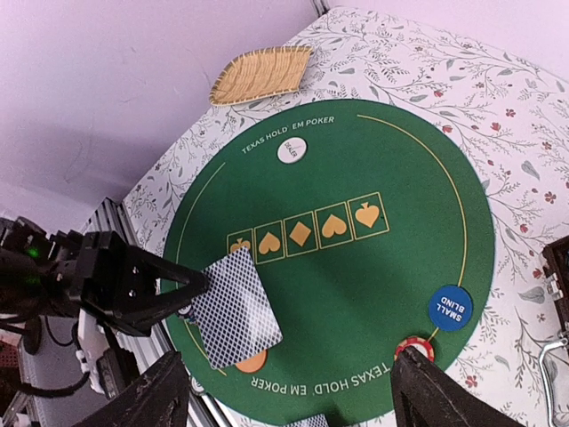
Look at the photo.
- In which lateral direction, left or right, does the blue button sit relative to the gripper?
- Right.
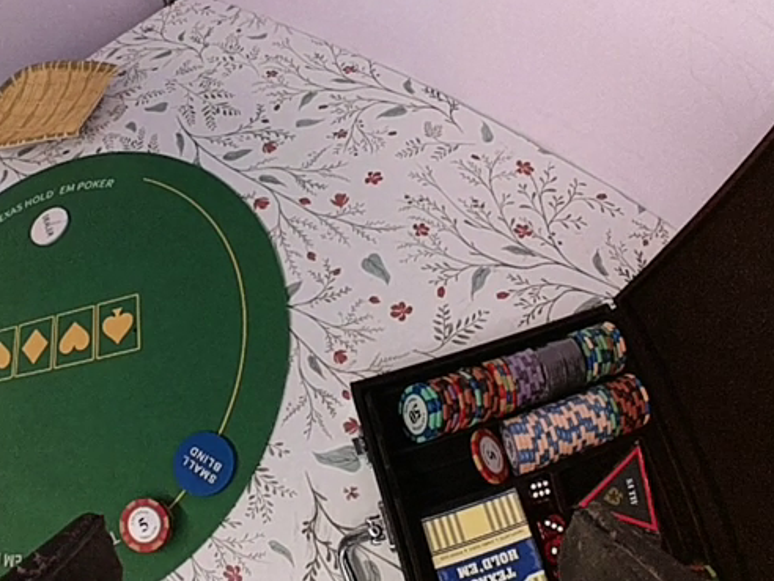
- In which lateral direction, left or right, does the red-edged triangle sit relative to the gripper?
- Right.
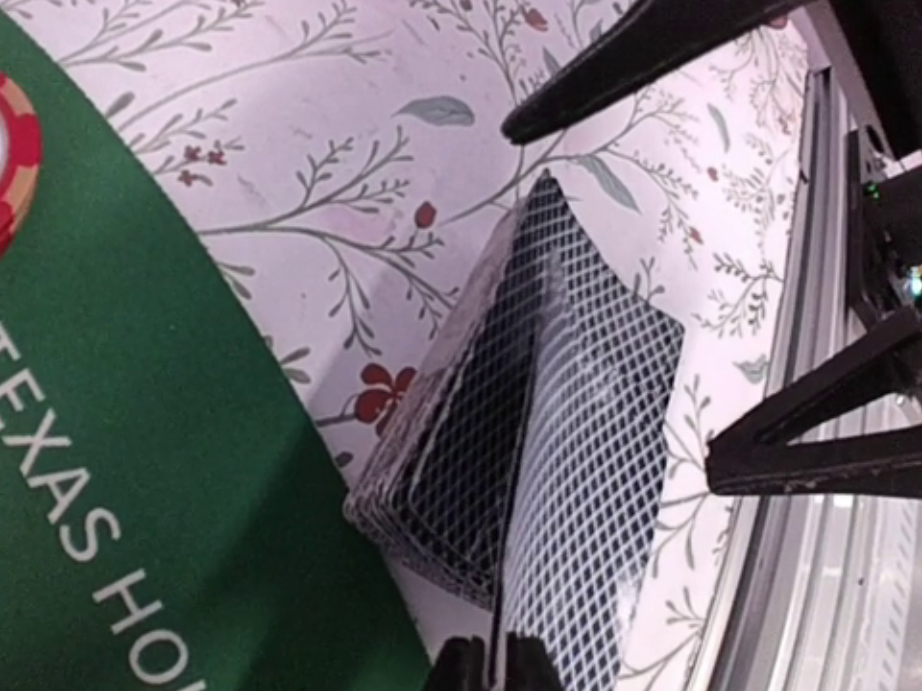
- In which lateral direction, left or right, does the white floral cloth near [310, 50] sit relative to the gripper?
- Left.
